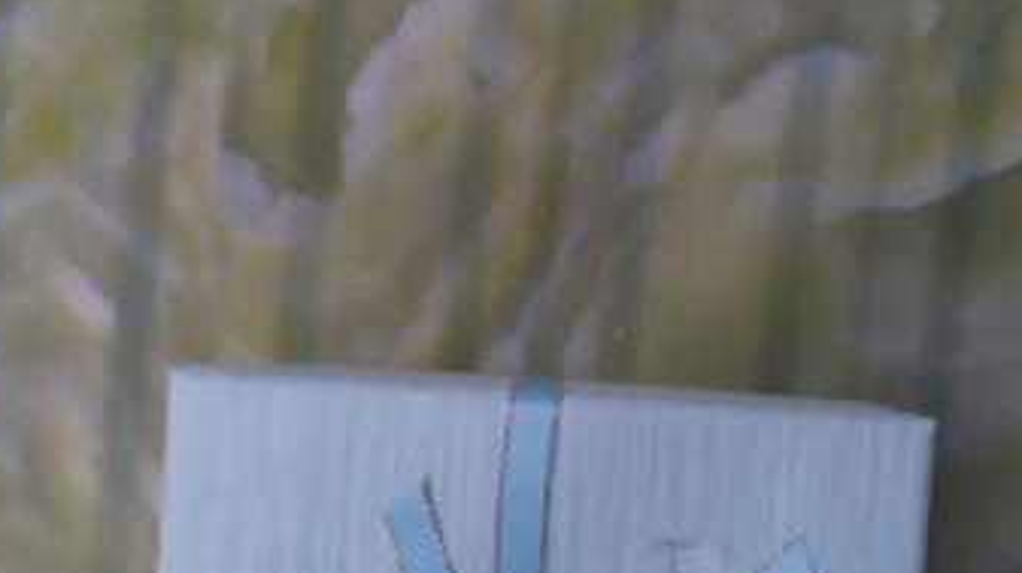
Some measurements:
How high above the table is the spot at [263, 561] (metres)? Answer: 0.072 m
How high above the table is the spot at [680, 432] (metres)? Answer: 0.071 m
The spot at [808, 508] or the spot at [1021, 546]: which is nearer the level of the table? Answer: the spot at [1021, 546]
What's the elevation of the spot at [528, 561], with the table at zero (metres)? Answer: 0.072 m
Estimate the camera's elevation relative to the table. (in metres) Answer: 0.324 m
